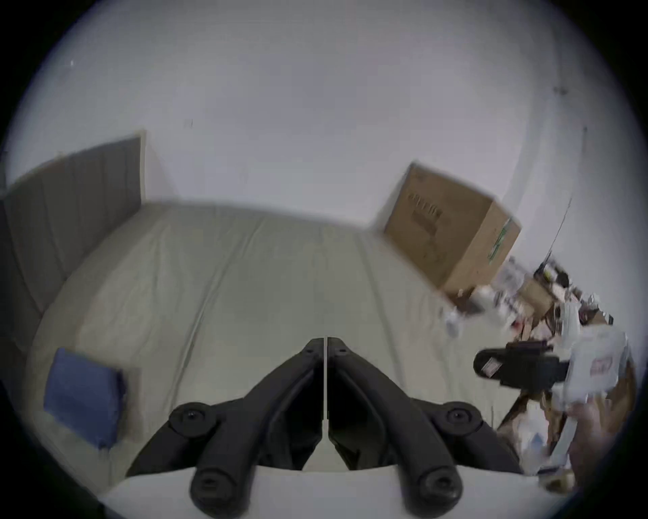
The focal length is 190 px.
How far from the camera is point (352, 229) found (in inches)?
43.86

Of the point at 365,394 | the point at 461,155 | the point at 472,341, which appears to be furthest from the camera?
the point at 461,155

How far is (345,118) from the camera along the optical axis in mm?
799

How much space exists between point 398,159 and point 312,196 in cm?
56.5

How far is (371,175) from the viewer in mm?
1026

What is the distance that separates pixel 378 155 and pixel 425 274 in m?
0.70

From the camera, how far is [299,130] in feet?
2.61

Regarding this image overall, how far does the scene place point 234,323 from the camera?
0.40m

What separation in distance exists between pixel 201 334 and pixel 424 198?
1.12m

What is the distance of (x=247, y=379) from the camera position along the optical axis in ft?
1.00

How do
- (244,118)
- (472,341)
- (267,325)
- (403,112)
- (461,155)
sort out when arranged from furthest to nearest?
(461,155) > (403,112) > (244,118) > (472,341) > (267,325)

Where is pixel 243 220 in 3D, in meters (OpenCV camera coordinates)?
(-0.365, -0.183, 0.810)

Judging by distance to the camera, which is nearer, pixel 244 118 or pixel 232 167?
pixel 244 118

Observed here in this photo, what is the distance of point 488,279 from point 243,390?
132.0 centimetres

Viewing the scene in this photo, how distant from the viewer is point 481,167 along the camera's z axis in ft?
3.62

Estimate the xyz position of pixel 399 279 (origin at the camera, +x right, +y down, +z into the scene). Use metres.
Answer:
(0.327, 0.085, 0.796)

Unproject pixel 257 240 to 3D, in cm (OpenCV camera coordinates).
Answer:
(-25.9, -7.9, 70.9)

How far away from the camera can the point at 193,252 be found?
53.3 cm

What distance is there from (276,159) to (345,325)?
827mm

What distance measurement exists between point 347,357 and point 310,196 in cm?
102.5

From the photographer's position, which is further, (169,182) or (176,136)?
(169,182)

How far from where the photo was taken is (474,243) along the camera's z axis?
26.30 inches

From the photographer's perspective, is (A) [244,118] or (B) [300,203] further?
(B) [300,203]
